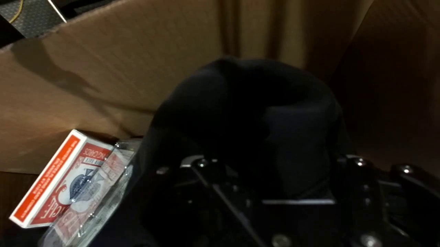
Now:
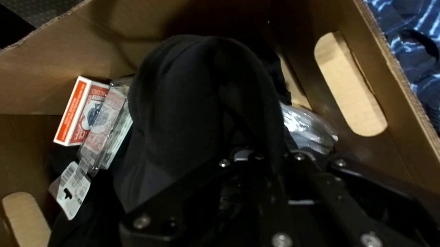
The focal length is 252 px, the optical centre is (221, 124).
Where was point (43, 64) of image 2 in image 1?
[16, 105]
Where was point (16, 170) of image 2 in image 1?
out of view
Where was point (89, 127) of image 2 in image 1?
[70, 200]
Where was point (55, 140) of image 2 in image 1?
[11, 217]
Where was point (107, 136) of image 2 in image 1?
[82, 225]
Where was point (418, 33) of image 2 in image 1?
out of view
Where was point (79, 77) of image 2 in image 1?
[72, 131]
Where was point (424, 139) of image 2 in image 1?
out of view
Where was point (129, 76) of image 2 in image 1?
[141, 137]
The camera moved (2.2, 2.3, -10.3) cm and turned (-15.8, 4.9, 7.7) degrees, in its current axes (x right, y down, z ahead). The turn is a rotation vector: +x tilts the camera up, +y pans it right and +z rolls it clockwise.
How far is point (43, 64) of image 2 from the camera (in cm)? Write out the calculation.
Same point in image 1: (16, 105)
Lens distortion: small
Corrected for the turn = (16, 105) rotated by (15.8, -4.9, -7.7) degrees = (-40, 61)
Disparity in x = -40 - 43 = -83 px
Pixels from centre = -40 - 221 = -261 px
Depth = (focal length * move right - pixels from centre * move ahead) / disparity = (252 * 2.2 - (-261) * (-10.3)) / (-83) = (554.4 - 2688.3) / (-83) = -2133.9 / (-83) = 25.7 cm
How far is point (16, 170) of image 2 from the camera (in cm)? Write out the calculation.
Same point in image 1: out of view, so can't triangulate
Depth: about 29.9 cm
